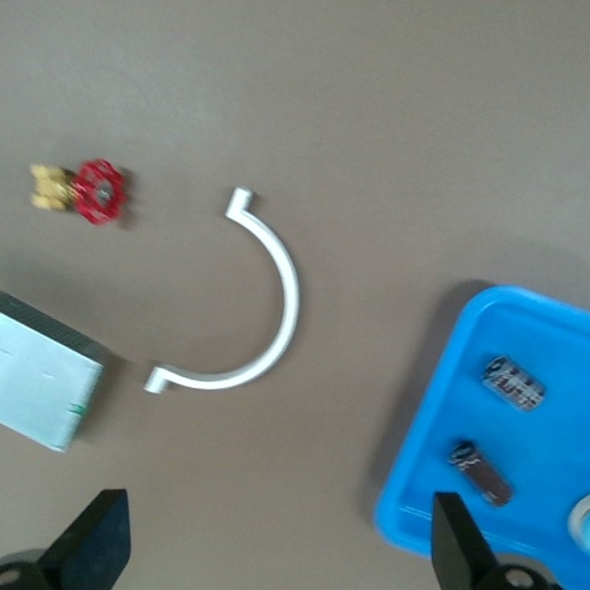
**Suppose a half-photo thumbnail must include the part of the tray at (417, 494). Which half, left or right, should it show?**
right

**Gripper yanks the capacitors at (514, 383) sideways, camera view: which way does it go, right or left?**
left

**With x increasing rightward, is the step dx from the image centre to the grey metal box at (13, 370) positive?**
no

